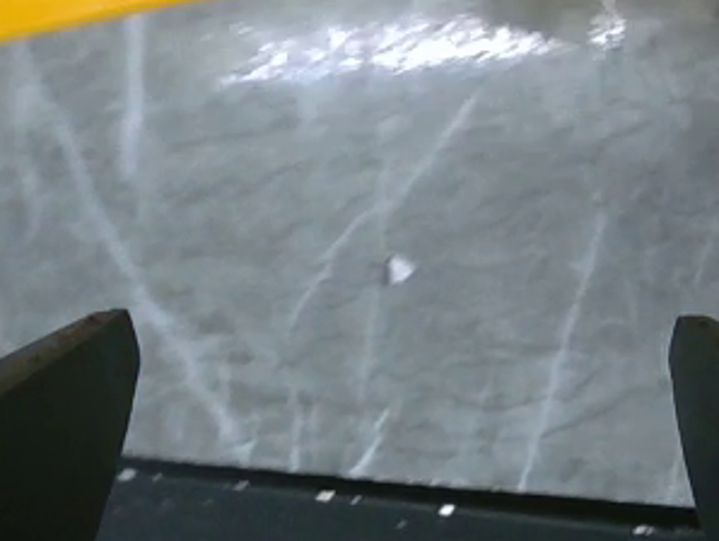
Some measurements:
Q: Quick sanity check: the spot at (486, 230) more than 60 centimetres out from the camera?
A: No
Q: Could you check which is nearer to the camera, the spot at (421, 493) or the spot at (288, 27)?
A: The spot at (288, 27)
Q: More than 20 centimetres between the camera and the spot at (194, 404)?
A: Yes
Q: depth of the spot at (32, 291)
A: Around 31.2 centimetres
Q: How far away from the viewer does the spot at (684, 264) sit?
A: Around 21.1 centimetres
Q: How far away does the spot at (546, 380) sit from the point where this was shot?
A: Around 24.4 centimetres
